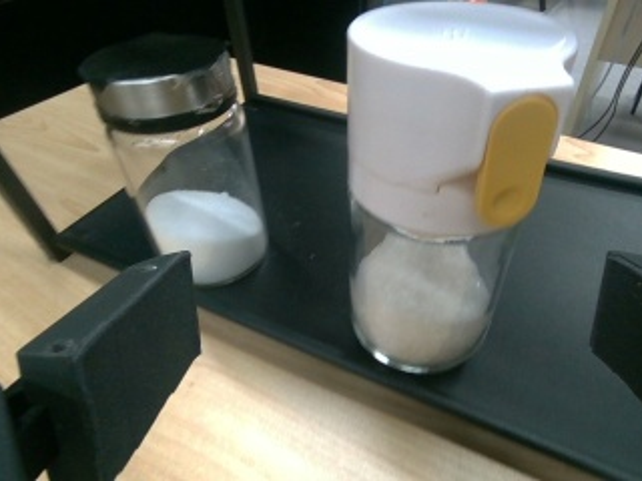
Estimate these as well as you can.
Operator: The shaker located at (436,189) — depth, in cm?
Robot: The shaker located at (436,189) sits about 11.0 centimeters away.
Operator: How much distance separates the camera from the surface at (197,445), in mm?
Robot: Looks like 180 millimeters.
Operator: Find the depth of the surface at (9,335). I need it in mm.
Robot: The camera is 231 millimeters from the surface at (9,335).
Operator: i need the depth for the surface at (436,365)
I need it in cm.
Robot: The camera is 17.1 centimeters from the surface at (436,365).
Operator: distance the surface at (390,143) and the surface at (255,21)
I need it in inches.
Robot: It's about 54.4 inches.
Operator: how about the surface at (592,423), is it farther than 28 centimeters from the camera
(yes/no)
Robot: no
